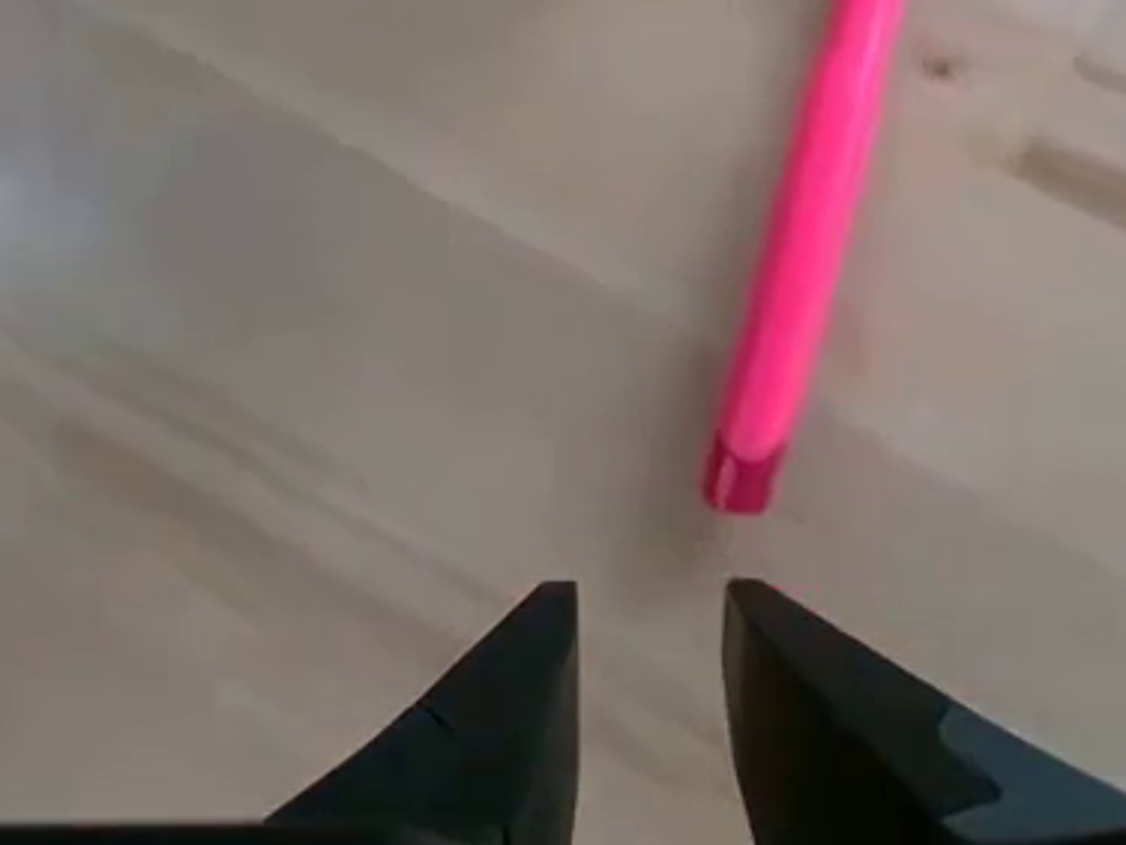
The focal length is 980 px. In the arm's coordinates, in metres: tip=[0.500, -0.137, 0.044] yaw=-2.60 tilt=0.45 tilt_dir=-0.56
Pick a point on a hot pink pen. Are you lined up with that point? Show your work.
Hot pink pen: pixel (807, 244)
Where the gripper would land: (698, 579)
Gap right in the image ~ 0.017 m
Gap up in the image ~ 0.052 m
Image right, in the arm's axes = (cos(yaw), sin(yaw)) = (cos(-2.60), sin(-2.60)) = (-0.857, -0.516)
Image up, in the arm's axes = (-sin(yaw), cos(yaw)) = (0.516, -0.857)
Move = gap right * image right + gap up * image up = 0.017 * (-0.857, -0.516) + 0.052 * (0.516, -0.857) = (0.012, -0.053) m
New position = tip + move = (0.500, -0.137) + (0.012, -0.053) = (0.512, -0.190) m
Distance to move = sqrt(0.012**2 + (-0.053)**2) = 0.054 m
Lined up (within 0.02 m)? 0.054 >= 0.02, so no
